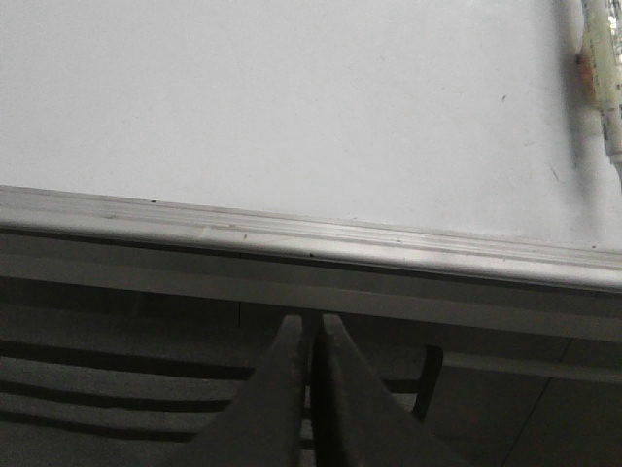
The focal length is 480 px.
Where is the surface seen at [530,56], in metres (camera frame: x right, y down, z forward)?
(0.110, -0.079, 0.244)

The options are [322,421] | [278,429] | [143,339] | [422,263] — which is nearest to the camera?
[278,429]

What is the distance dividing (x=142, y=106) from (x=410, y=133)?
0.448 feet

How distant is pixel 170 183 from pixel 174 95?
44 mm

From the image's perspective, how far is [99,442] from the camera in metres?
0.41

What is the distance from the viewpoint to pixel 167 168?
0.24m

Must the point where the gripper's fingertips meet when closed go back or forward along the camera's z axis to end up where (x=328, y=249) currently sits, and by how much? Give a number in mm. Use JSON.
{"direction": "forward", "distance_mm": 120}

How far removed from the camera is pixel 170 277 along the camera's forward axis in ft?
0.85

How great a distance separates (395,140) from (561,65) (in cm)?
9.1

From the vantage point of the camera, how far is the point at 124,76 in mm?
244

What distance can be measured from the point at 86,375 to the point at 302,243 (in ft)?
0.73

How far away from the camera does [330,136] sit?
244 millimetres

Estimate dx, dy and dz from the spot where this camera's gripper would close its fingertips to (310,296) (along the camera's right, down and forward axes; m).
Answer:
(0.000, 0.012, 0.146)

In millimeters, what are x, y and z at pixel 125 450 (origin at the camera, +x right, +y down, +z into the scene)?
(-159, 203, 416)

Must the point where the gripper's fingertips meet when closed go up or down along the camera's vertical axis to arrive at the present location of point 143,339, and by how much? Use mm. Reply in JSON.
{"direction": "down", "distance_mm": 52}

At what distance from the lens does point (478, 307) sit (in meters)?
0.26

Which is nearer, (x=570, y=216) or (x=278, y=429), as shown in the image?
(x=278, y=429)

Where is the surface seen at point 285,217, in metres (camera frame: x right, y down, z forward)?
(-0.013, 0.002, 0.242)

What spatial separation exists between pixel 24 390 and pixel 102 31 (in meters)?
0.28

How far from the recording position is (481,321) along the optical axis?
27.3cm

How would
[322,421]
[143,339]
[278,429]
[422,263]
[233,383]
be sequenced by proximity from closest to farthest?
[278,429] < [322,421] < [422,263] < [143,339] < [233,383]

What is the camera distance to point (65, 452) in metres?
0.42

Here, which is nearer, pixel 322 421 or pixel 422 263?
pixel 322 421

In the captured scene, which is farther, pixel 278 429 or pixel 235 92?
pixel 235 92

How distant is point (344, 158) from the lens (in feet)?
0.80

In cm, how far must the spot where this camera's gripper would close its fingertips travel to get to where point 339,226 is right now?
12.9

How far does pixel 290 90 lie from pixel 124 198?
99 millimetres
